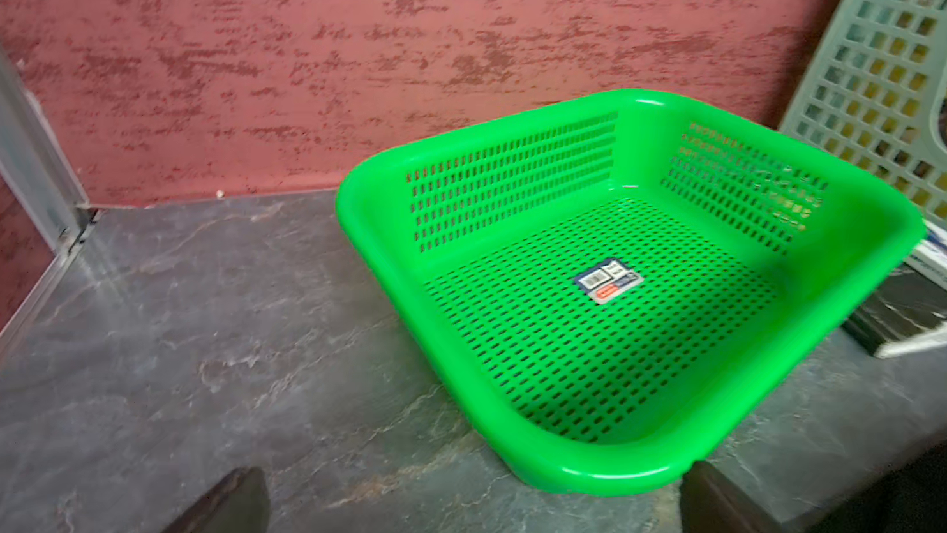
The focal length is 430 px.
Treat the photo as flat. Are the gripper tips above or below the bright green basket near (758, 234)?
The gripper tips appear below the bright green basket near (758, 234) in the photo.
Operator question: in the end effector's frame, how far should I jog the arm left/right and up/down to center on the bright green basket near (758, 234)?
Move 27.1 centimeters right and 9.0 centimeters down.
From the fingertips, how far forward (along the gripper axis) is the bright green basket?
The bright green basket is 30.1 centimeters ahead.
